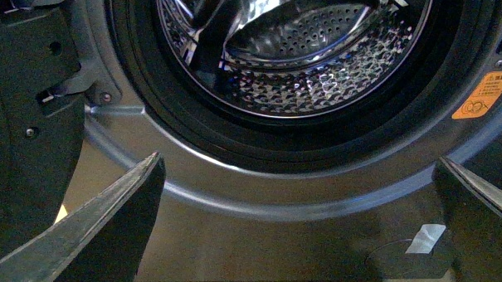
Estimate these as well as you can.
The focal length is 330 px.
Q: What's the distance between the gripper's fingertips and the door hinge @ (71, 25)?
A: About 29.2 cm.
